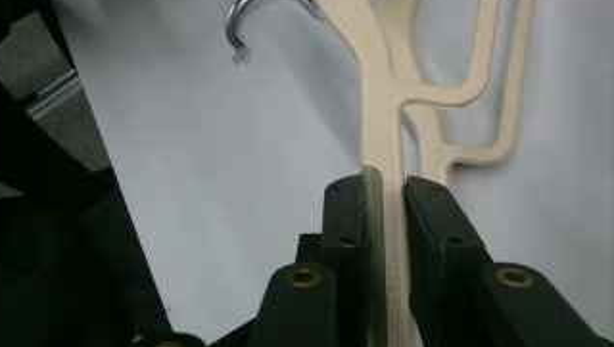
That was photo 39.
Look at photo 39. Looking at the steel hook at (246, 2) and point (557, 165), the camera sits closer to point (557, 165).
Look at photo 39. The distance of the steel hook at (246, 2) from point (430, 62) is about 11 centimetres.
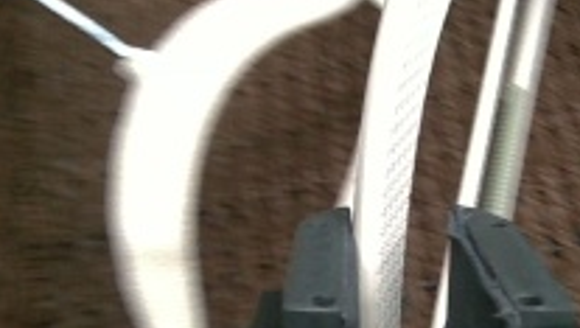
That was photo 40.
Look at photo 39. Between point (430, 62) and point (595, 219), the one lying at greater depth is point (430, 62).
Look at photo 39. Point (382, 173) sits 10 centimetres from the camera.
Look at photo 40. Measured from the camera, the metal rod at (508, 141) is 23 centimetres away.
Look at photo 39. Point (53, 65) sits 134 centimetres from the camera.
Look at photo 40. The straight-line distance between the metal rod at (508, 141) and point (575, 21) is 8 centimetres.
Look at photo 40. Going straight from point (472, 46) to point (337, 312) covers 21 centimetres.
